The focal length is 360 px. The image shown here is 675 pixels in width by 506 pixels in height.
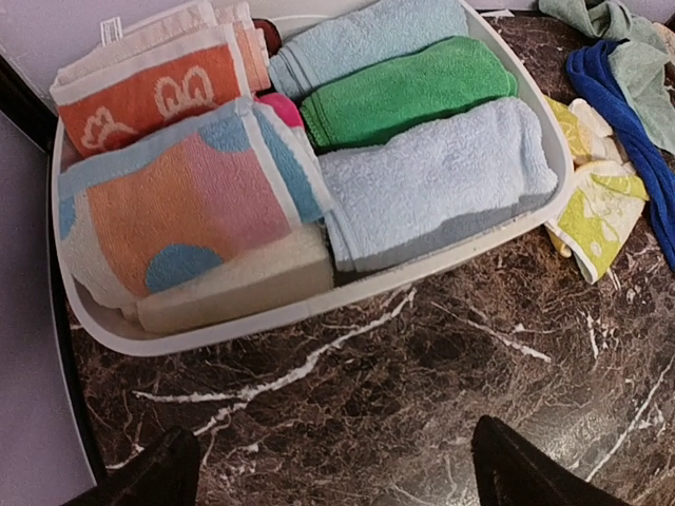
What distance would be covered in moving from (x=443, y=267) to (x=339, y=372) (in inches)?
4.36

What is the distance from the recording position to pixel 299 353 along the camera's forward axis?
0.814 ft

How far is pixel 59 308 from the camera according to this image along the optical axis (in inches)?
10.48

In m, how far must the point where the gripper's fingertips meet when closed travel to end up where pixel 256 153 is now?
0.118

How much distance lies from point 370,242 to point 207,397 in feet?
0.526

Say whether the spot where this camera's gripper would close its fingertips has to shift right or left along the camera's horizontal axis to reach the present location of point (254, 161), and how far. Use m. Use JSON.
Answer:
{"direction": "left", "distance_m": 0.034}

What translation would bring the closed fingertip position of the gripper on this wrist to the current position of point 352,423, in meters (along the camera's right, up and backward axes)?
(0.015, -0.064, -0.142)

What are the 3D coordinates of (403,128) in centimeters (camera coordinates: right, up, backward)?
(5.1, 8.6, -23.4)

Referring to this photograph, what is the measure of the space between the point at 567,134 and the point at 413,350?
0.249 m

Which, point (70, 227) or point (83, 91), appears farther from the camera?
point (83, 91)

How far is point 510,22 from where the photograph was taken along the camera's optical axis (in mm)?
365

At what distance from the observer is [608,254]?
0.839 feet

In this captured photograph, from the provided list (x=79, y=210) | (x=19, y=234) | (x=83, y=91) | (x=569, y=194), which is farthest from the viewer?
(x=19, y=234)

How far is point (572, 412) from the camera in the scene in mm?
236

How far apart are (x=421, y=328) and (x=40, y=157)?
44.8cm

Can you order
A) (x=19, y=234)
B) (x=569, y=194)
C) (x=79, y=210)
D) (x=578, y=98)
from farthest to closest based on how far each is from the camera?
(x=578, y=98), (x=19, y=234), (x=569, y=194), (x=79, y=210)

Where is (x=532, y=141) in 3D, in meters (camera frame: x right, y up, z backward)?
(0.134, 0.074, -0.204)

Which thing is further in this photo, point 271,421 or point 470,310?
point 470,310

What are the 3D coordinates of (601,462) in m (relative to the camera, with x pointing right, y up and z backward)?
(0.244, -0.186, -0.221)

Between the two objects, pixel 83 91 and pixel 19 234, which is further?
pixel 19 234

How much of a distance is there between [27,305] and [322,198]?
28.9 centimetres

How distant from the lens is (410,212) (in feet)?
0.651

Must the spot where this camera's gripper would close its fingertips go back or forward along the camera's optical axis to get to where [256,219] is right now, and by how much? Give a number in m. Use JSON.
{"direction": "forward", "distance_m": 0.073}

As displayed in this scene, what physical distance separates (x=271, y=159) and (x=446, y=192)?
0.106 meters

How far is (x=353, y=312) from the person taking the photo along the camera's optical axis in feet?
0.845

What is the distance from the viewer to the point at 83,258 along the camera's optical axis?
6.07 inches

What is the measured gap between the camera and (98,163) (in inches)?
6.02
